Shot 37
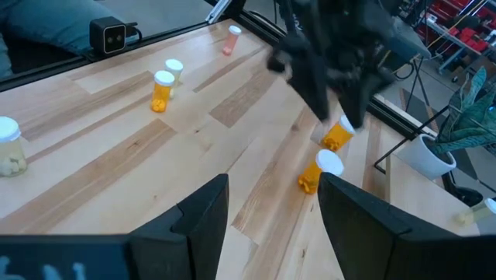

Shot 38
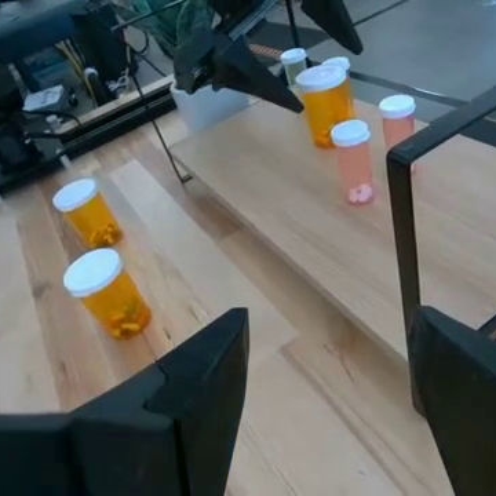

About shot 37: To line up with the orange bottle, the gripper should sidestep left.
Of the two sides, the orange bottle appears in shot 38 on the right.
